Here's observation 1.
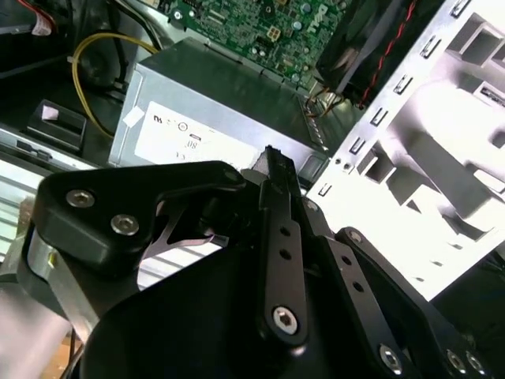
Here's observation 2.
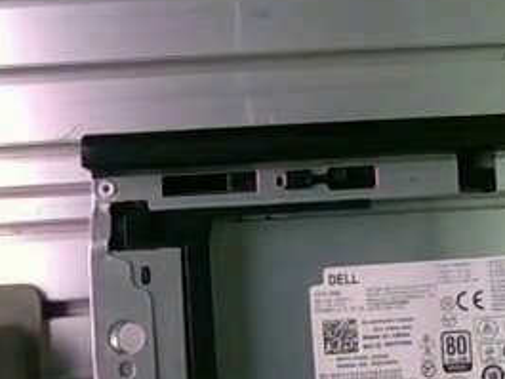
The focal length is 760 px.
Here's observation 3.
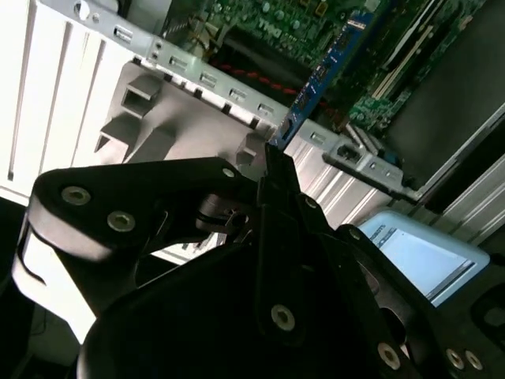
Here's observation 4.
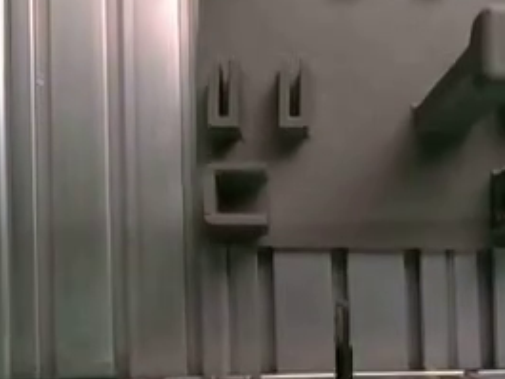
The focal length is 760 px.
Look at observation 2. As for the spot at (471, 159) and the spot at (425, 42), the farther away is the spot at (425, 42).
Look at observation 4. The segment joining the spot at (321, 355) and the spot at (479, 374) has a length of 8.5 centimeters.
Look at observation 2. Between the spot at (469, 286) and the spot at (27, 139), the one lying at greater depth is the spot at (27, 139).
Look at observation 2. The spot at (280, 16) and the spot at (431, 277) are 21.3 centimeters apart.
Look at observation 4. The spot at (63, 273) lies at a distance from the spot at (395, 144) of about 19.1 centimeters.
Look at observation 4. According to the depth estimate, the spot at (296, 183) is 40.6 centimeters from the camera.
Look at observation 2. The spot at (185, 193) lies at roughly 21.6 centimeters from the camera.
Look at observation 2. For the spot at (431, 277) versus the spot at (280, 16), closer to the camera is the spot at (431, 277).
